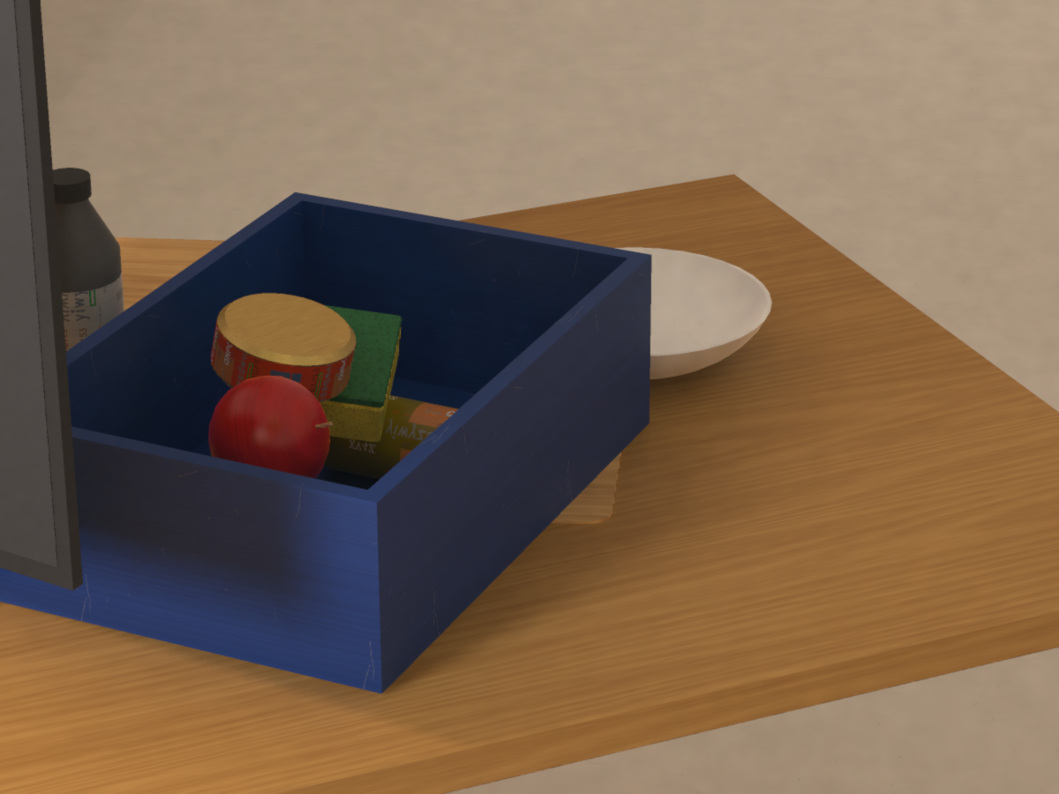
Q1. How far into the scene is the can seen at x=283, y=343, counting from the camera?
1. 1.90 m
2. 0.87 m
A1. 1. 1.90 m

Q2. Straight-line distance, point x=1014, y=499 to point x=448, y=153?
1. 2.70 m
2. 4.66 m
A2. 1. 2.70 m

Q3. What's the 3D distance point x=538, y=259 to point x=995, y=193?
1. 0.55 m
2. 1.17 m
3. 2.51 m
A3. 3. 2.51 m

Q4. Find the real distance, not the image one, between point x=472, y=5 and the can seen at x=283, y=343.
1. 6.79 m
2. 13.60 m
3. 27.24 m
4. 3.39 m
A4. 4. 3.39 m

Q5. What is the depth value of point x=472, y=5?
1. 5.23 m
2. 7.54 m
A5. 1. 5.23 m

Q6. Please report the distance between the lens and point x=1014, y=499.
1. 3.73 m
2. 1.98 m
3. 7.01 m
4. 13.19 m
A6. 2. 1.98 m

